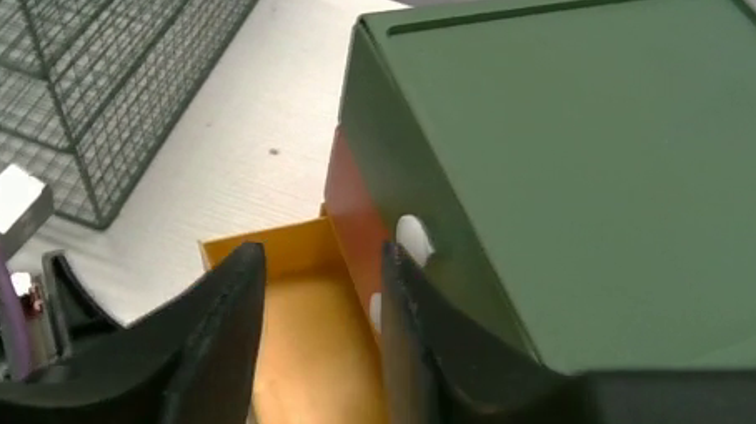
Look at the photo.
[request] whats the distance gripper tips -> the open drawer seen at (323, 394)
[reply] 27.4 cm
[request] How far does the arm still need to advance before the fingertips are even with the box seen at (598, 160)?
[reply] 8.1 cm
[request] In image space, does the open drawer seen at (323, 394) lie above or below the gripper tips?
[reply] below
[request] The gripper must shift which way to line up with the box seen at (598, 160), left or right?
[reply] right
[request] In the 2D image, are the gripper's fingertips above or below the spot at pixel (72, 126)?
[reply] below
